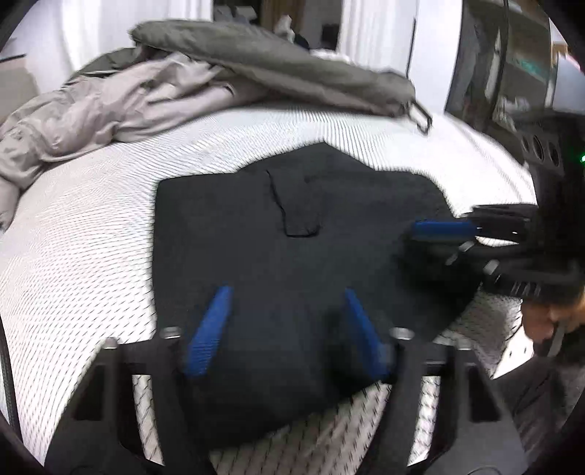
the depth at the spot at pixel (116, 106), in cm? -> 40.1 cm
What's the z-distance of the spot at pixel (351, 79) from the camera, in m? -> 0.505 m
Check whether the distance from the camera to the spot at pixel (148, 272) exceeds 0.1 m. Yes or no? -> yes
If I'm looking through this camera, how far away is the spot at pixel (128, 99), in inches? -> 16.4 in
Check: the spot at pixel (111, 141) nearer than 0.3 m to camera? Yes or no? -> no
